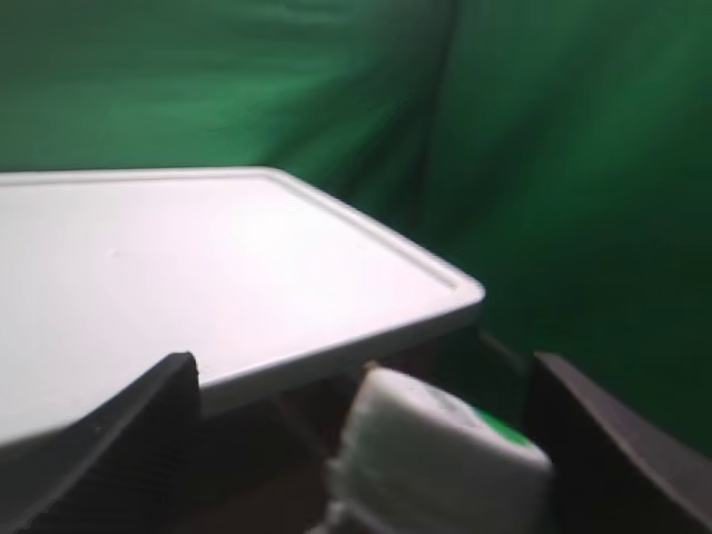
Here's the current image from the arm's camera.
1. What distance is pixel column 490, row 226 from the camera at?
About 0.56 m.
2. Report the depth value at pixel column 651, row 32.
About 0.42 m.
3. Seen from the camera, which is farther off, pixel column 105, row 483 or pixel column 150, row 75?
Pixel column 150, row 75.
4. which is nearer, pixel column 196, row 98 or pixel column 595, row 438
Pixel column 595, row 438.
5. Say the depth of pixel column 189, row 190.
About 0.48 m.
6. How long would a straight line from pixel column 651, row 32 to pixel column 595, row 438 be?
About 0.42 m.
